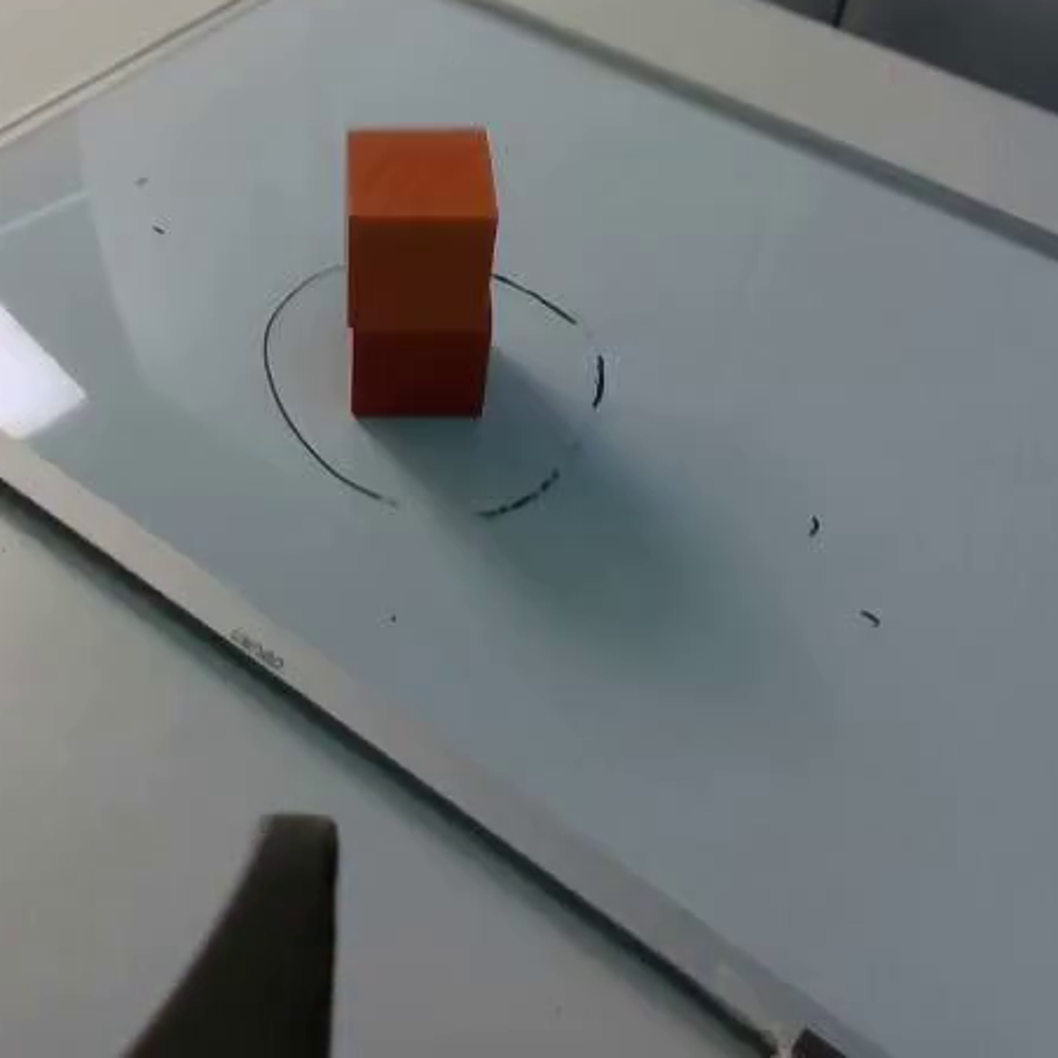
How long is the orange cube at (420, 218) please? Give it in cm. Roughly is fine. Number only.
11
the orange cube at (420, 218) how wide
Give it in cm. Roughly is fine. Number only.
5
Along the viewing direction, how far away is the orange cube at (420, 218)? Give it in cm. Roughly is fine. Number only.
47
